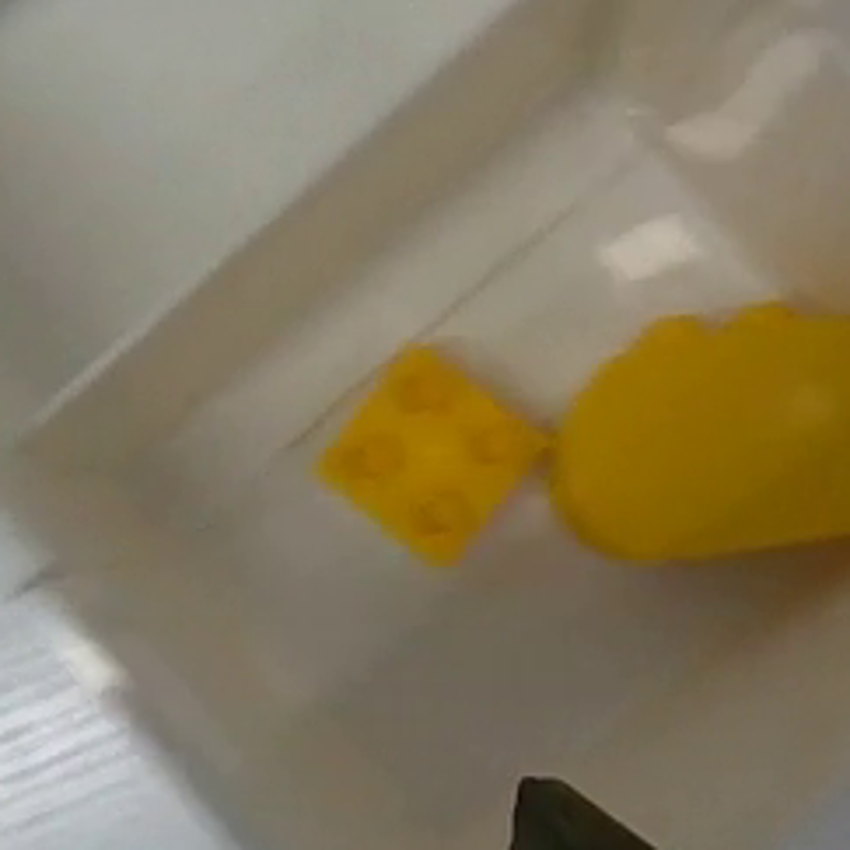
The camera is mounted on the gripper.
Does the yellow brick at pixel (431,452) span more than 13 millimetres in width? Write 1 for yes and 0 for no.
1

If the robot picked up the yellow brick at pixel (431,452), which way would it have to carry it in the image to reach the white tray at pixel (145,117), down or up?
Up

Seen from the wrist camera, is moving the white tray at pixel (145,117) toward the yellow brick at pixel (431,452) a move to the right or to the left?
Right

